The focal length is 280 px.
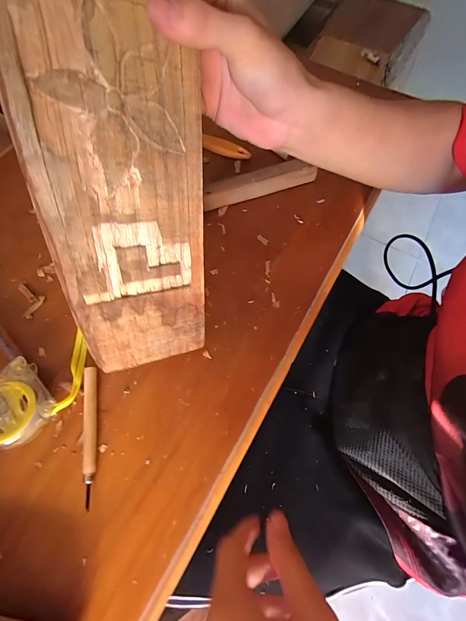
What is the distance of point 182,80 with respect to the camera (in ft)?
0.61

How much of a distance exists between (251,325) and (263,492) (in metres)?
0.22

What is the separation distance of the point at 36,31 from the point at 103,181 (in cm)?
7.6

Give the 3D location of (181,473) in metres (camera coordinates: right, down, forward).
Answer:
(-0.049, 0.155, 0.270)

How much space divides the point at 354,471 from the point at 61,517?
0.32 m

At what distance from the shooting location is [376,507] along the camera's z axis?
324 mm

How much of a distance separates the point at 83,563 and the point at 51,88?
35.4 cm

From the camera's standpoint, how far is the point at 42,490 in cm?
26.4

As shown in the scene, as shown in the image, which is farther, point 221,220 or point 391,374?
point 221,220

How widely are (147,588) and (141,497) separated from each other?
2.59 inches

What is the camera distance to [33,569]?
24.1 cm

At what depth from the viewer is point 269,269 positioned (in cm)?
35.1

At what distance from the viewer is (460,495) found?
25.7 cm

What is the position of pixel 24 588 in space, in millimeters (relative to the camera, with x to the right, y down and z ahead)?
(-172, 229, 234)

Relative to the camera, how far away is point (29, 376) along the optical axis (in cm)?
27.9

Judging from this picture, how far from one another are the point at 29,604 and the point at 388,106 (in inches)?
21.38

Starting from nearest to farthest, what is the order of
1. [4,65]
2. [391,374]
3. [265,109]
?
1. [4,65]
2. [265,109]
3. [391,374]

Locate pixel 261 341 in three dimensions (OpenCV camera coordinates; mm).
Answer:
(32, 35, 320)

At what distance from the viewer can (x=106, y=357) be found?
0.821 ft

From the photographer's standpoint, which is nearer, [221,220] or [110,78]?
[110,78]

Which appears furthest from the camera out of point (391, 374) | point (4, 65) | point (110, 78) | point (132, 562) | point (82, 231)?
point (391, 374)

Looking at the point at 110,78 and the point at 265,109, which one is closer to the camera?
the point at 110,78

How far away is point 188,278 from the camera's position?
0.26m
